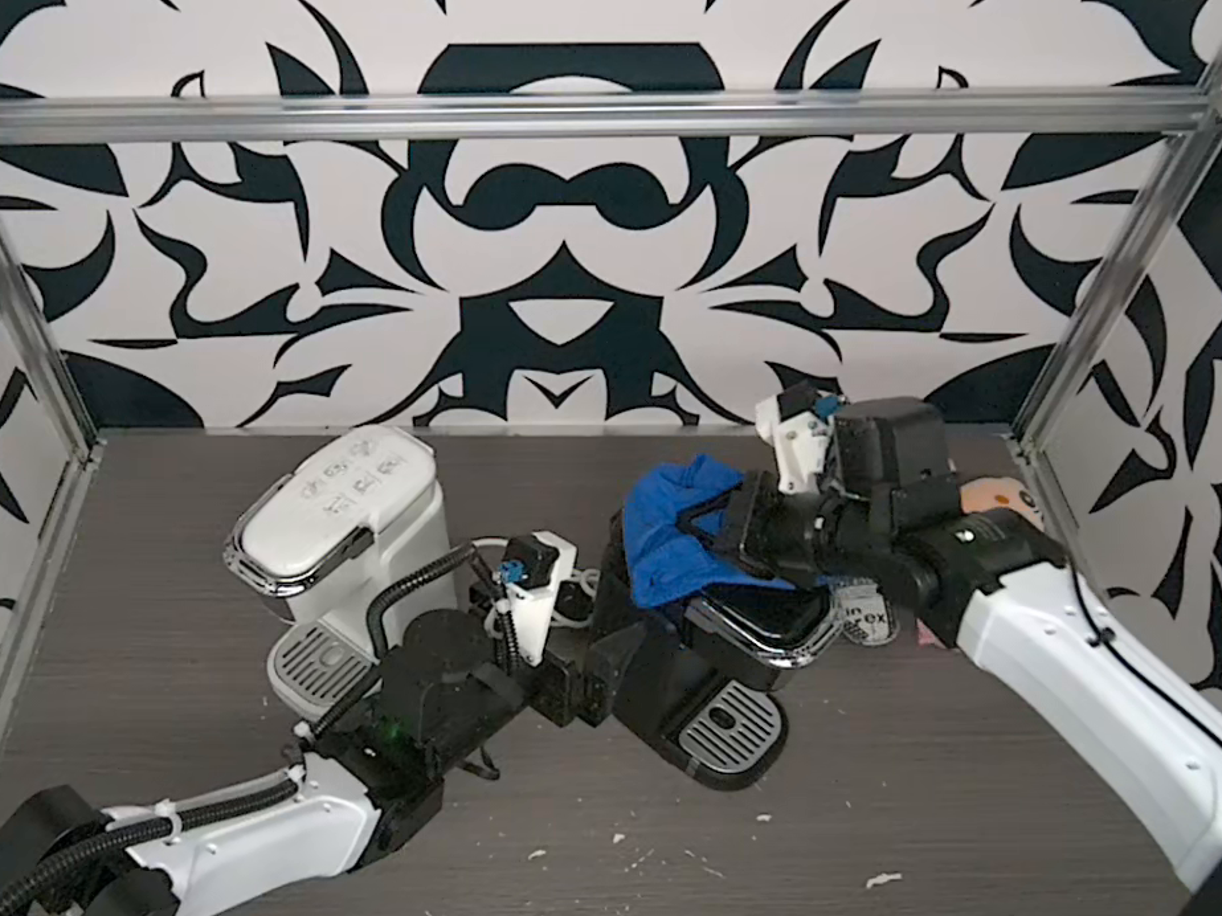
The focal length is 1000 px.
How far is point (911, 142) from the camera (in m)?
0.985
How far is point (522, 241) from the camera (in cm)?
106.3
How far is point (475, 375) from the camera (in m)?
1.201
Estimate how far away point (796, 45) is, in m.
0.909
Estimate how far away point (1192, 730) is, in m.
0.483
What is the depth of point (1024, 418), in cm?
124.8
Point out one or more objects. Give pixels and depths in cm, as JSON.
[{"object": "aluminium cage frame", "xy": [1213, 110], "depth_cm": 92.0}]
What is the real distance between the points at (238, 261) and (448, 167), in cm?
25.3
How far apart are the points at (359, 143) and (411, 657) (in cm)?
57.2
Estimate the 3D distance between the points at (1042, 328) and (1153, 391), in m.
0.149
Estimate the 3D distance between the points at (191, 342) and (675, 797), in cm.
73.7
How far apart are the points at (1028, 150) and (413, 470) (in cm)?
68.4
